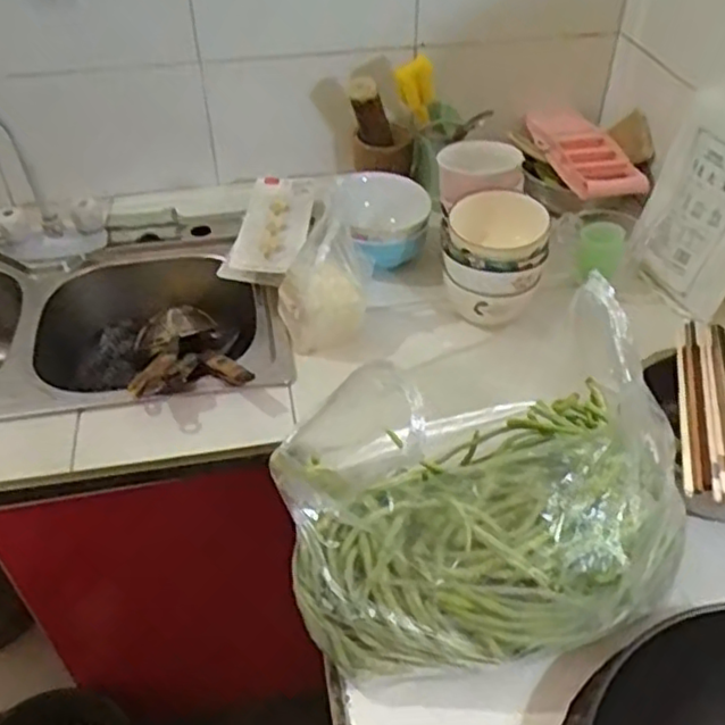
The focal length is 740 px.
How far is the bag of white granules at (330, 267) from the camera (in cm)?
91.8
